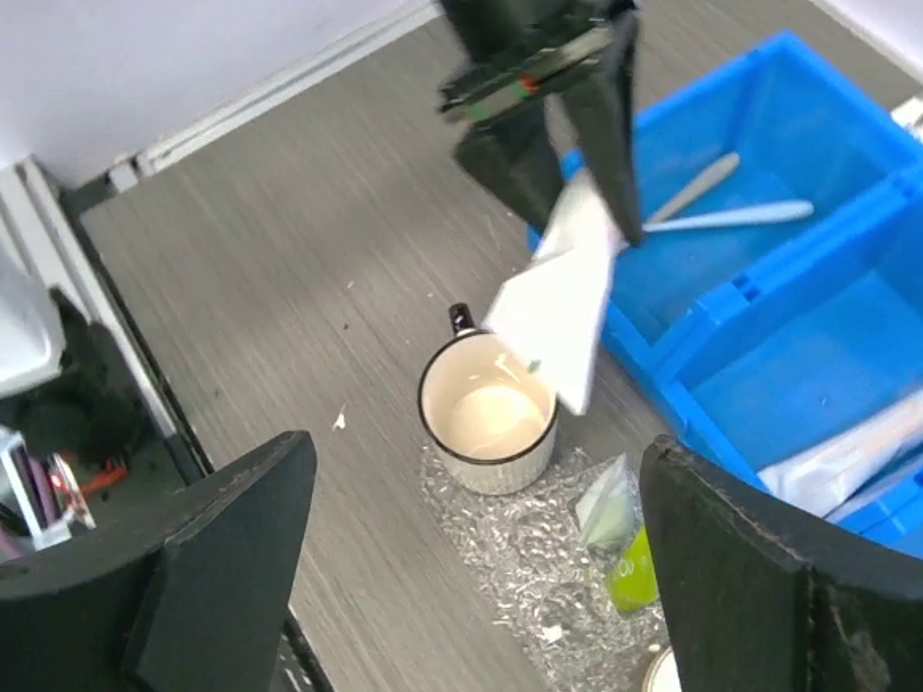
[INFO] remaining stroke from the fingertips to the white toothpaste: 6.2 inches
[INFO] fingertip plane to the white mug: 8.2 inches
